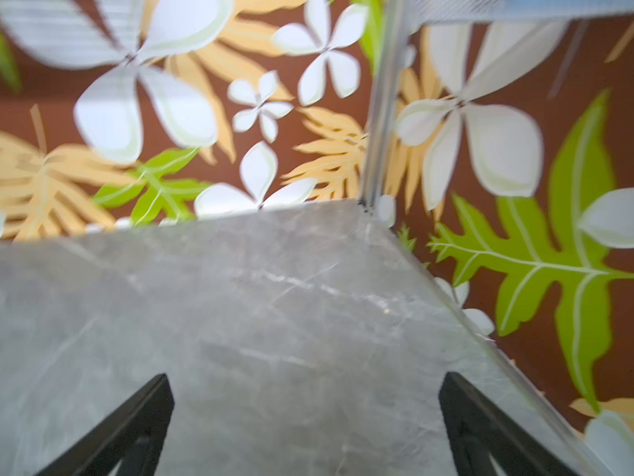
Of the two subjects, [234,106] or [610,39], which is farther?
[234,106]

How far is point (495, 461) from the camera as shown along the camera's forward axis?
7.1 cm

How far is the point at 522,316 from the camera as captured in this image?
11.97 inches

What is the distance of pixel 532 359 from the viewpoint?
0.301 m

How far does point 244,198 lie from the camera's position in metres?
0.493

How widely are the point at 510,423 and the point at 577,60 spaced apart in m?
0.286

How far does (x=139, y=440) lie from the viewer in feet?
0.237

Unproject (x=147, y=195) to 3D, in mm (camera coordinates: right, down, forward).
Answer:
(-286, -66, 433)

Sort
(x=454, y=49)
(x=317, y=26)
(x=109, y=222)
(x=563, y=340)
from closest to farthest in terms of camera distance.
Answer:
(x=563, y=340), (x=454, y=49), (x=317, y=26), (x=109, y=222)

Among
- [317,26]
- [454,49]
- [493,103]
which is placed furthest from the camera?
[317,26]

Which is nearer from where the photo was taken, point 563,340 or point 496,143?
point 563,340

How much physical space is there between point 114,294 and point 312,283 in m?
0.242

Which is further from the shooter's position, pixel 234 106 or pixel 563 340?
pixel 234 106

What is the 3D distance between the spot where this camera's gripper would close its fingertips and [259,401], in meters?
0.162

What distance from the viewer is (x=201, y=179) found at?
45.1 cm

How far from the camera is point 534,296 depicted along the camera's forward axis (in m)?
0.288

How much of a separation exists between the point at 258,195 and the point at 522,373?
17.56 inches

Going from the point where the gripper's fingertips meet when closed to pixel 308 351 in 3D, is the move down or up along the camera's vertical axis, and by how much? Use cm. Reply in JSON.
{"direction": "down", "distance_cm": 5.6}

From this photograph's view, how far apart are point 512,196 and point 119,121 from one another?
1.677 feet

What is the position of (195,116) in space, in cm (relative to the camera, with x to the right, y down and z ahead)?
(-18.7, -17.4, 39.9)

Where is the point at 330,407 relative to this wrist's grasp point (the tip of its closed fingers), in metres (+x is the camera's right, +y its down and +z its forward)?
(0.016, 0.084, 0.134)

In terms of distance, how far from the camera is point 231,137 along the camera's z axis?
0.431 metres

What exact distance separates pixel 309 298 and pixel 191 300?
14.2 cm

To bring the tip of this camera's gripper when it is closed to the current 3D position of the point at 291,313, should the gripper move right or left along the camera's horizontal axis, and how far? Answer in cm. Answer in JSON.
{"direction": "left", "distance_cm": 2.5}

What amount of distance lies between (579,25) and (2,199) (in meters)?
0.701

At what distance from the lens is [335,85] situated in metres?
0.444

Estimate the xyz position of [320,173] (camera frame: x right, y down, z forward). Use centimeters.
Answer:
(0.6, -11.7, 51.9)
